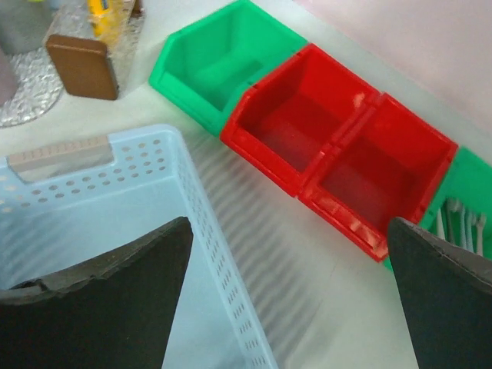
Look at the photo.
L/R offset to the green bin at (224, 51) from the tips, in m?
0.098 m to the left, roughly.
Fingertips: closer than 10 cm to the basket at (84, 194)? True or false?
false
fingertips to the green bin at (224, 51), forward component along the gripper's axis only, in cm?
Roughly 39.3 cm ahead of the tips.
